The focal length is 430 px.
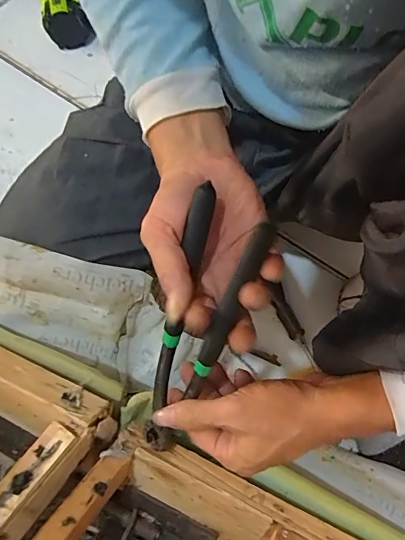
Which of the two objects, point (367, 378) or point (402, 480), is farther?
point (402, 480)

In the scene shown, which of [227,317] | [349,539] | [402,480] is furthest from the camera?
[402,480]

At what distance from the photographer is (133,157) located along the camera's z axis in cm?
44.5

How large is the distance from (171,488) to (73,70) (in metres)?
0.677

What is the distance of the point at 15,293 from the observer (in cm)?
45.5

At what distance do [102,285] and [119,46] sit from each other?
0.214 m

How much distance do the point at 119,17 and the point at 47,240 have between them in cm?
20.6

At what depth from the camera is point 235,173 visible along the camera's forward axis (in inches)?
13.11

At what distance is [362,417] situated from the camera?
0.914 ft

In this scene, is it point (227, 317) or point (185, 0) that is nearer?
point (227, 317)

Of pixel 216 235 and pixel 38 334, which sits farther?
pixel 38 334

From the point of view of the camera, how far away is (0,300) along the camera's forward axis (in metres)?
0.458

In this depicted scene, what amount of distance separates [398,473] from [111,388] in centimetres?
31.8

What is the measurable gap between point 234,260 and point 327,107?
0.478ft

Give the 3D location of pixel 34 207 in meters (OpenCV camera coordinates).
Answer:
(-0.163, -0.058, 0.462)

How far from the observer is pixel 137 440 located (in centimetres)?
37.2

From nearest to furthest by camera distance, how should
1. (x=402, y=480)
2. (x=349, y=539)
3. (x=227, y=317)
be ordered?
(x=227, y=317), (x=349, y=539), (x=402, y=480)

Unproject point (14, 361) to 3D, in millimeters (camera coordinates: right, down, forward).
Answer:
(-171, 89, 413)

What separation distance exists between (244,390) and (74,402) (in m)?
0.162

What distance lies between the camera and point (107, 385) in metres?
0.411

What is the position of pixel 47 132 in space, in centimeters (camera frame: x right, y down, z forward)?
(-23.5, -20.6, 73.2)

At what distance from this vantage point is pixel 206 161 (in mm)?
334

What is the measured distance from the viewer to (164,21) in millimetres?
355
